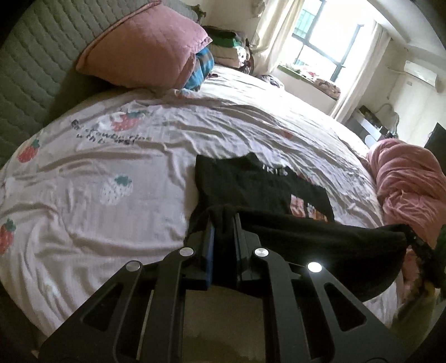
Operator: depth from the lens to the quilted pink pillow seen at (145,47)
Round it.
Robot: 44 cm.
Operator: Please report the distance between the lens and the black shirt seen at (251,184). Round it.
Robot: I'd say 40 cm.
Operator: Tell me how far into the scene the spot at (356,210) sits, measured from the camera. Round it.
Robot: Somewhere near 48 cm.
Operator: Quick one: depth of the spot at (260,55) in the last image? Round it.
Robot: It's about 199 cm away.
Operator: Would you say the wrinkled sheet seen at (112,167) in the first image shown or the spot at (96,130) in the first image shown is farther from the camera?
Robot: It's the spot at (96,130) in the first image shown.
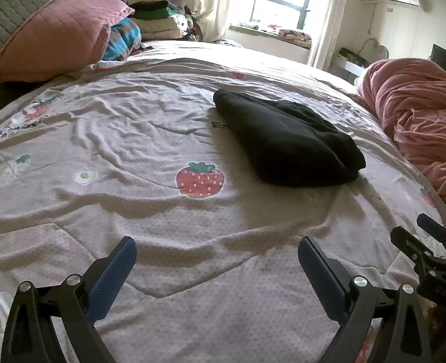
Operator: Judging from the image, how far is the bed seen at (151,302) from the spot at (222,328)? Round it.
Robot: My estimate is 6 cm.
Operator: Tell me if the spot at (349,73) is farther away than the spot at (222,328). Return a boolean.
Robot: true
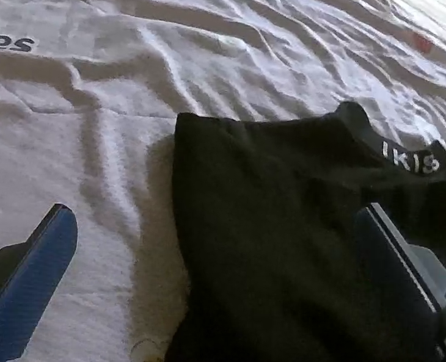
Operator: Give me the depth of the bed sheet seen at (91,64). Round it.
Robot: It's about 25 cm away.
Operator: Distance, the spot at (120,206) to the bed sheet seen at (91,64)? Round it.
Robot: 11 cm or so.
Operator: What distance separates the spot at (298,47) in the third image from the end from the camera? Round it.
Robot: It's roughly 234 cm from the lens.
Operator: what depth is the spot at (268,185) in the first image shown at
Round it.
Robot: Looks like 42 cm.
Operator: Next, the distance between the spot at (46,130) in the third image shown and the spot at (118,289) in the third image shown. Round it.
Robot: roughly 11 cm
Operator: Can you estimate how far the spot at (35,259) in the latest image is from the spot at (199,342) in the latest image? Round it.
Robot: Straight line: 11 cm.
